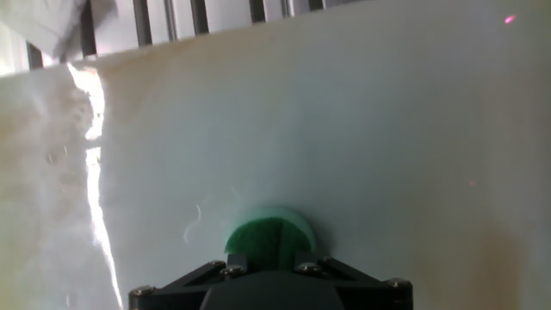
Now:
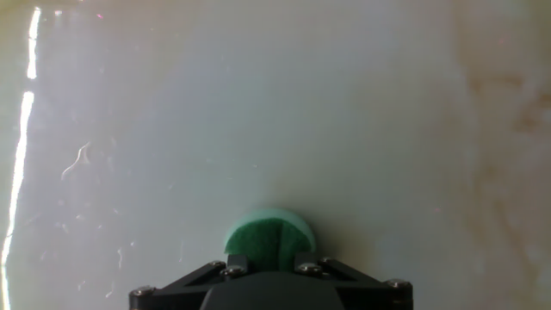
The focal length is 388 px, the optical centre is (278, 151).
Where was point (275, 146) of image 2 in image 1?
[401, 163]
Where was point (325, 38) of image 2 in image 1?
[429, 44]
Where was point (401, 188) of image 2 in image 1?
[538, 179]
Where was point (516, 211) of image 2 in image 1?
out of view
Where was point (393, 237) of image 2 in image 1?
[539, 230]
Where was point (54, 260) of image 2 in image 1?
out of view
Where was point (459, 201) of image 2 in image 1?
out of view
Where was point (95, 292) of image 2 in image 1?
out of view
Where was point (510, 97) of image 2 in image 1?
out of view
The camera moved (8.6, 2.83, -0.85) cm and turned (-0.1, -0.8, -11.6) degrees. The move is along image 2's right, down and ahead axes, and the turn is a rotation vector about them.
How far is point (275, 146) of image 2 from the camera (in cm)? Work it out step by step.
In image 1: (401, 163)
Lens distortion: small
Without the rotation = (401, 163) rotated by (0.1, 0.8, 11.6) degrees = (402, 188)
Shift in x = 402 − 275 = 127 px
Pixels from centre = 402 − 278 = 124 px
Depth = (focal length × move right − pixels from centre × move ahead) ÷ shift = (388 × 8.6 − 124 × (-0.85)) ÷ 127 = (3336.8 − (-105.4)) ÷ 127 = 3442.2 ÷ 127 = 27.1 cm
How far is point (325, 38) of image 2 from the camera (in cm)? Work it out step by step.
In image 1: (429, 44)
Lens distortion: small
Without the rotation = (429, 44) rotated by (0.1, 0.8, 11.6) degrees = (454, 76)
Shift in x = 454 − 325 = 129 px
Pixels from centre = 454 − 278 = 176 px
Depth = (focal length × move right − pixels from centre × move ahead) ÷ shift = (388 × 8.6 − 176 × (-0.85)) ÷ 129 = (3336.8 − (-149.6)) ÷ 129 = 3486.4 ÷ 129 = 27.0 cm
